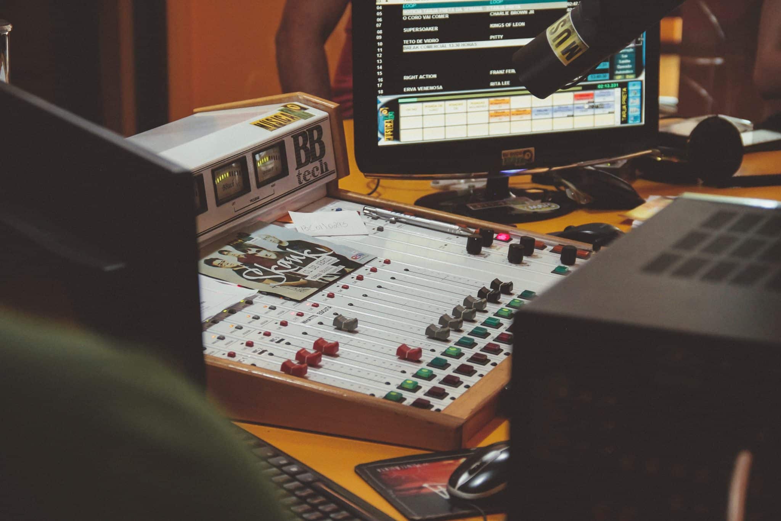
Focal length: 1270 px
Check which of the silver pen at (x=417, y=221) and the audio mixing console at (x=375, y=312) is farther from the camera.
silver pen
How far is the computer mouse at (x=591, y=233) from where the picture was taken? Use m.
1.60
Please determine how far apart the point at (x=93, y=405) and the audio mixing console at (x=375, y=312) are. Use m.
0.62
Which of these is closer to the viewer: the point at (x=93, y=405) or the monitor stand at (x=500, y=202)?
point at (x=93, y=405)
